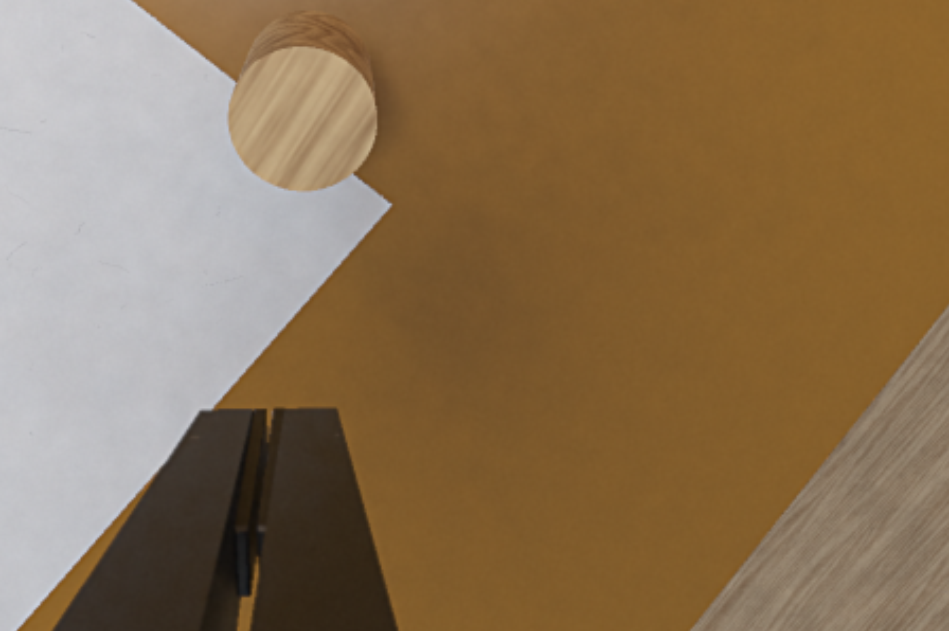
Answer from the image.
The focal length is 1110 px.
<question>gripper cam: up or down to line up with the spot at pixel (704, 43)? Answer in JSON.</question>
<answer>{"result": "up"}</answer>
<question>Relative to my fingertips, how far to the side is the spot at pixel (386, 433) (inches)? Answer in JSON. Use signs: + is left.</question>
<answer>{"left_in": -0.9}</answer>
<question>How far in front of the tool tip does the cylinder at pixel (303, 102) sit along the tool axis, ignoring sideways offset (inches)? Answer in JSON.</question>
<answer>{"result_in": 6.4}</answer>
<question>In gripper-forward terms, how far away is the spot at pixel (435, 619) from the tips (inches)? Answer in JSON.</question>
<answer>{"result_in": 9.2}</answer>
<question>how much to move the arm left or right and up or down so it lines up with the spot at pixel (435, 619)
In inches, please. Answer in JSON. Count left and down as positive.</question>
<answer>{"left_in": -1.6, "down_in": 7.8}</answer>
<question>Test item: indicate whether the spot at pixel (704, 43) is located left or right of the gripper. Answer in JSON.</question>
<answer>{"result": "right"}</answer>
<question>How much more forward travel do the fingers need to be level with the spot at pixel (704, 43) (inches)? Answer in JSON.</question>
<answer>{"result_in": 8.7}</answer>
<question>how far ahead of the gripper tips is the spot at pixel (386, 433) along its axis
In inches, please. Answer in JSON.</question>
<answer>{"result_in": 9.0}</answer>
